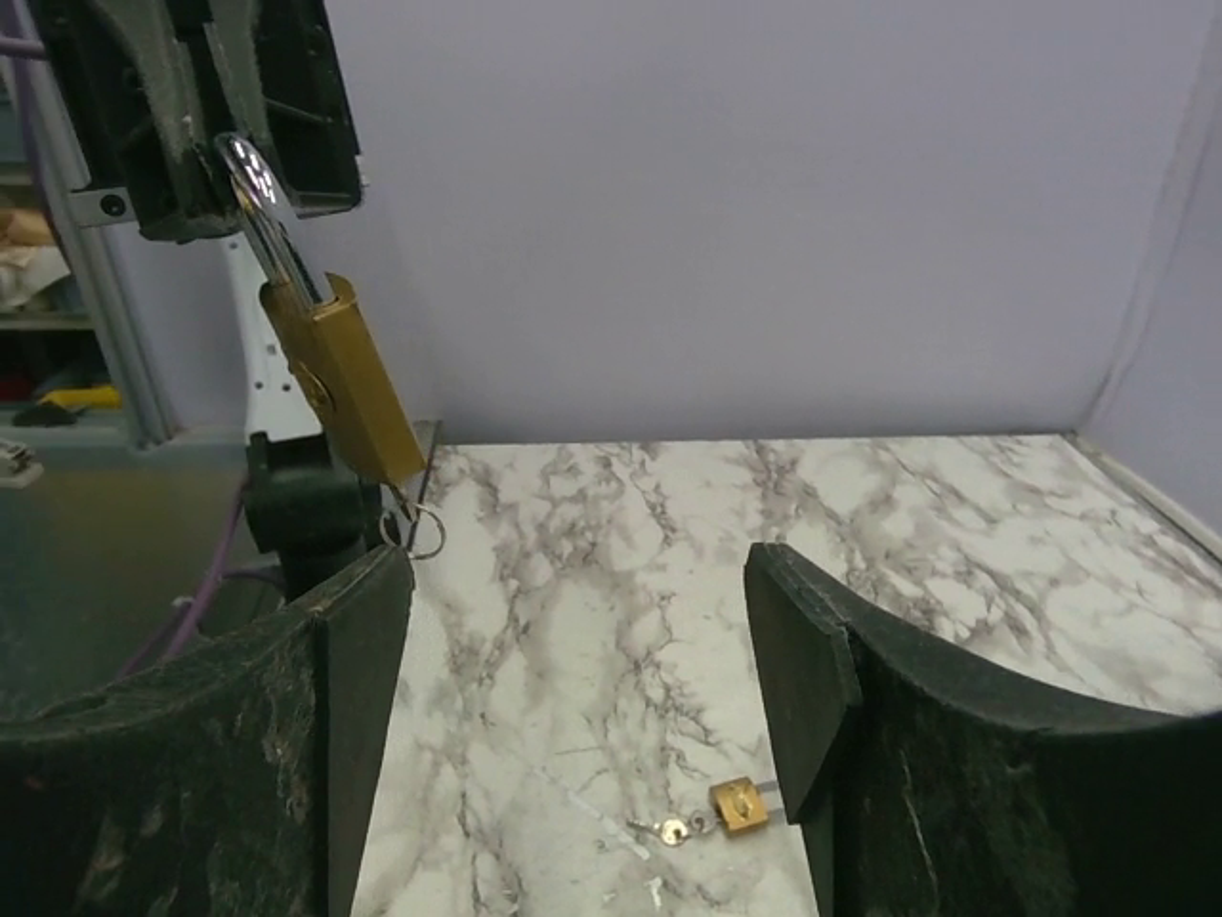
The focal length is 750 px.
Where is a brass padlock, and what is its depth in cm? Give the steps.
Pixel: (337, 367)
Endpoints: (312, 308), (387, 484)
Span in pixels = √((387 − 312)² + (484 − 308)²) = 191 px
Physical span ≈ 3.9 cm
Distance = focal length × physical span ÷ span in pixels = 750 × 3.9 ÷ 191 = 15.3 cm
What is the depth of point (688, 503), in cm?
72.2
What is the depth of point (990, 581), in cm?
63.2
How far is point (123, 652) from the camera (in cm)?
53.8
